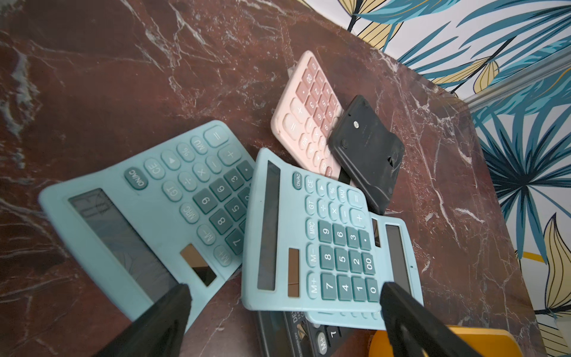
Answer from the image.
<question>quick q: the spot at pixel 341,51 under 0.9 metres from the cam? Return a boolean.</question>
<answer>True</answer>
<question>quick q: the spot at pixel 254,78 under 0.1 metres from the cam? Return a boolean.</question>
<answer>False</answer>
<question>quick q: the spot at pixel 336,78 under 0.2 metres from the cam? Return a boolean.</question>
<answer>False</answer>
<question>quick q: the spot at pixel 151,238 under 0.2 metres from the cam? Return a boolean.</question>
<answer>True</answer>
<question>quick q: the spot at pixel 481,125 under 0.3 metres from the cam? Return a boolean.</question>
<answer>False</answer>
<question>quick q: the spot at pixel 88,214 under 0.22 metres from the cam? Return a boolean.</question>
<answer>True</answer>
